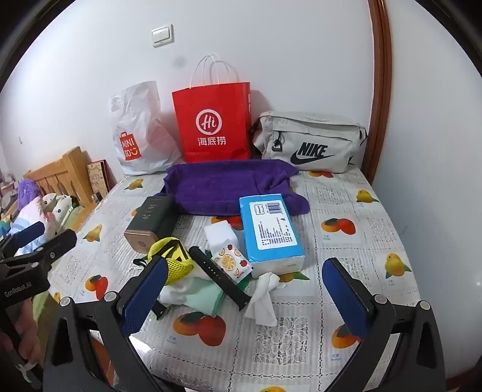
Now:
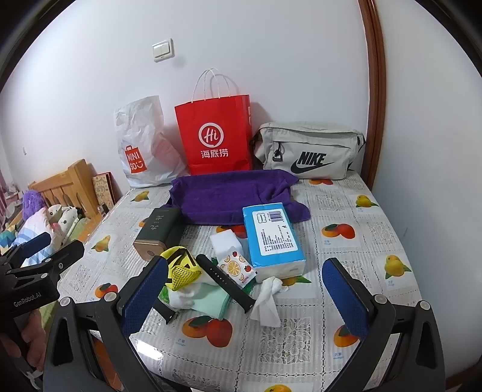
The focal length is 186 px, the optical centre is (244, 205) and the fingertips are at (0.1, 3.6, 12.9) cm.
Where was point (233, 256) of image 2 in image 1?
[228, 249]
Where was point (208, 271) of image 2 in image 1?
[201, 264]
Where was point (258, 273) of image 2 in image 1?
[254, 268]
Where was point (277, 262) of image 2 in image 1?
[274, 257]
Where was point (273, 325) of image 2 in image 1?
[269, 323]
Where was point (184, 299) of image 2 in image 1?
[176, 294]
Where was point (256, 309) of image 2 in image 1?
[252, 306]
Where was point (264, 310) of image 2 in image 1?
[259, 308]
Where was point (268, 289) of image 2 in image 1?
[264, 286]
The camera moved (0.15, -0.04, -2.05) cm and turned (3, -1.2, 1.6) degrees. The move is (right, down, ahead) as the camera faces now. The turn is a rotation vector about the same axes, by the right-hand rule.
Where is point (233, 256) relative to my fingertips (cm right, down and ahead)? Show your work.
Same point in image 1: (228, 249)
Lens distortion: small
Corrected for the turn = (228, 249) rotated by (-3, 1.2, -1.6) degrees = (233, 260)
Parallax in y = 260 - 256 = 4 px, too small to triangulate
Depth by eye ≈ 30.4 cm
Right of the camera ≈ -2.0 cm
Down from the camera ≈ 8.6 cm
Offset = (right, down, depth) - fingertips = (-2.0, 8.6, 30.4) - (0.1, 3.6, 12.9) = (-2.1, 5.0, 17.5) cm
Between the fingers? no
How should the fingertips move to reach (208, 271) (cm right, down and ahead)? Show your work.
Same point in image 1: (201, 264)
Lens distortion: small
Corrected for the turn = (201, 264) rotated by (-3, 1.2, -1.6) degrees = (206, 276)
Parallax in y = 276 - 271 = 5 px, too small to triangulate
Depth by eye ≈ 30.9 cm
Right of the camera ≈ -6.5 cm
Down from the camera ≈ 11.7 cm
Offset = (right, down, depth) - fingertips = (-6.5, 11.7, 30.9) - (0.1, 3.6, 12.9) = (-6.6, 8.1, 18.0) cm
Between the fingers? no
